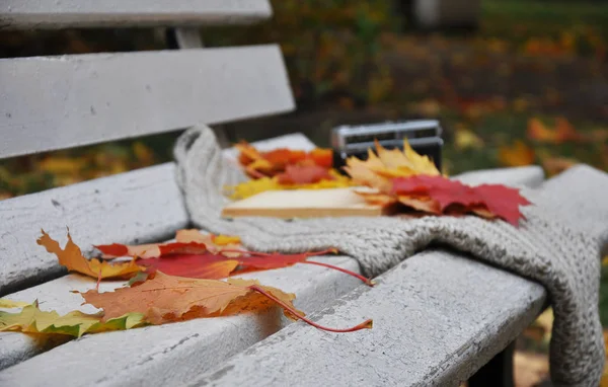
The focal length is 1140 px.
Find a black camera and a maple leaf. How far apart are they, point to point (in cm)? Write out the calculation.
Black camera: at (387, 139), depth: about 135.2 cm
Maple leaf: at (191, 300), depth: about 91.8 cm
Difference in the image plane: about 24.3 cm
Depth difference = 135.2 - 91.8 = 43.4 cm
Total distance = sqrt(difference in the image plane^2 + depth difference^2) = sqrt(24.3^2 + 43.4^2) = 49.7 cm
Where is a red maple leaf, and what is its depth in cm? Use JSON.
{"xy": [465, 196], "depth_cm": 115.4}
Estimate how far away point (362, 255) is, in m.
1.06
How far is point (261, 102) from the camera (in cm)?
156.7
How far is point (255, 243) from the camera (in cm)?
112.3
